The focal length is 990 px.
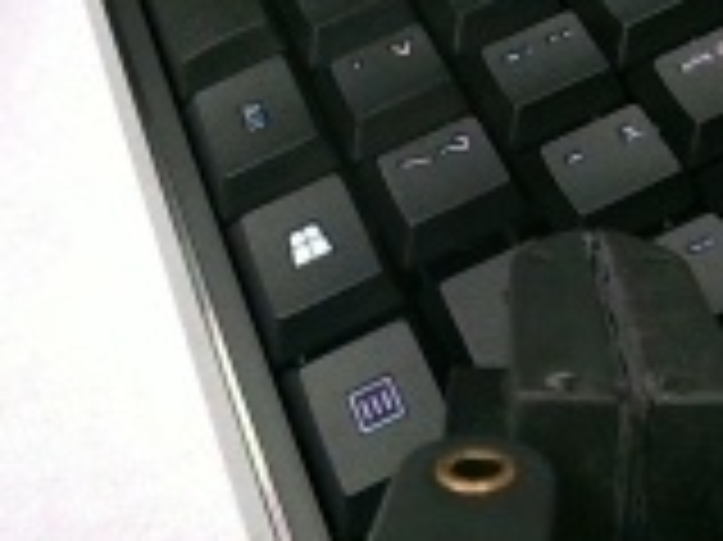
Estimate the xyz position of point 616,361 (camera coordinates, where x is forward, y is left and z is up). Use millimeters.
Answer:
(75, -20, -7)

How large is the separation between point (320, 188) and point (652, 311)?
61 millimetres

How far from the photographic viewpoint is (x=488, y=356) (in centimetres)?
10.6

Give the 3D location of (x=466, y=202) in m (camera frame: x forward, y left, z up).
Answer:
(0.123, -0.013, 0.009)

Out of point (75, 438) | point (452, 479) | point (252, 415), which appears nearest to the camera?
point (452, 479)

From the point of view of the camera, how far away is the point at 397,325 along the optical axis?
0.119 m

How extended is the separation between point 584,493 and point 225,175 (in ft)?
0.255

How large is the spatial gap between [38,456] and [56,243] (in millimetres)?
35

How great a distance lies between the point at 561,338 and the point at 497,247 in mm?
46

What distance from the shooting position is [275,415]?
122 millimetres

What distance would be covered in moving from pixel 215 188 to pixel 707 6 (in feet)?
0.236

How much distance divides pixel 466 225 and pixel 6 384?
0.073m

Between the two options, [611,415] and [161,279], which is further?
[161,279]

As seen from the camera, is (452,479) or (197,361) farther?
(197,361)

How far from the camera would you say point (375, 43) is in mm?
140

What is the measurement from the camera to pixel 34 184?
6.64 inches

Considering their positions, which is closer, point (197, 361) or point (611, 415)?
point (611, 415)

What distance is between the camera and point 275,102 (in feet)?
0.462

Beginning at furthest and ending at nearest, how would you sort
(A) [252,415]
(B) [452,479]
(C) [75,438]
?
(C) [75,438] > (A) [252,415] > (B) [452,479]

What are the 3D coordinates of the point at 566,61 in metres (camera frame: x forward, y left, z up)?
(0.129, -0.028, 0.028)

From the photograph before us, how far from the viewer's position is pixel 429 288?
12.2 cm

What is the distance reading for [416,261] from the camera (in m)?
0.125

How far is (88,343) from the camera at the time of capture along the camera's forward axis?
0.494 feet
